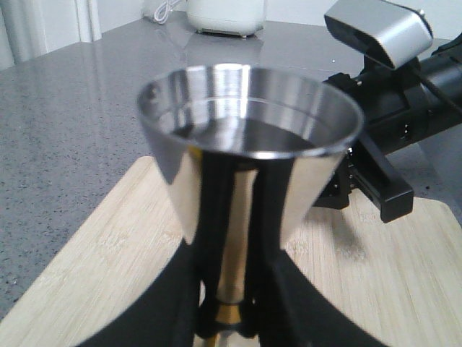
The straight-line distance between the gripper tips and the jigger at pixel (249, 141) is 0.04 metres.
